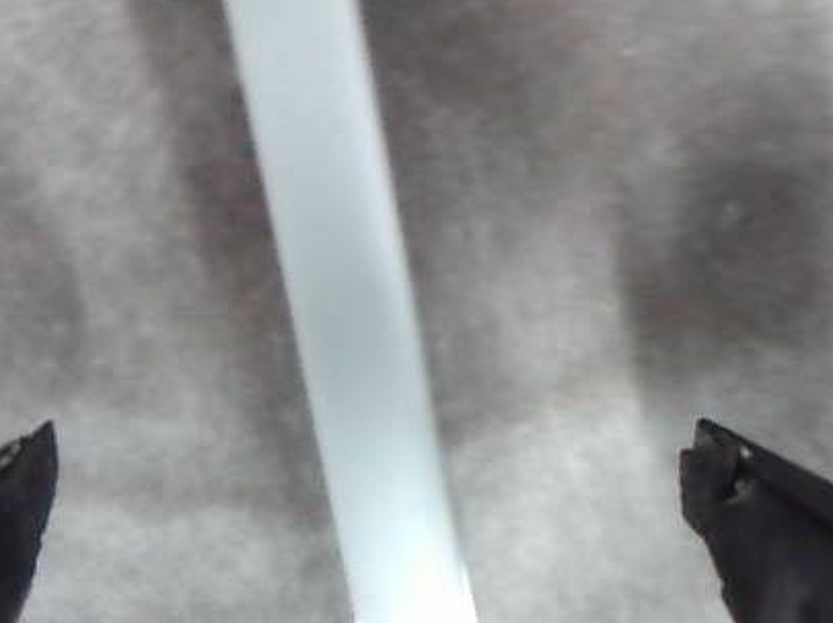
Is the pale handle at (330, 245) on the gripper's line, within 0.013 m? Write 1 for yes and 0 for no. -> 0
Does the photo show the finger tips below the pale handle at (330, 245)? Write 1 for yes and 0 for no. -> 1
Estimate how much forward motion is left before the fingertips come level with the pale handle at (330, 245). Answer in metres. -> 0.023 m
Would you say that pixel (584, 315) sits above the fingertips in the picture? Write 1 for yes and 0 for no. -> 1
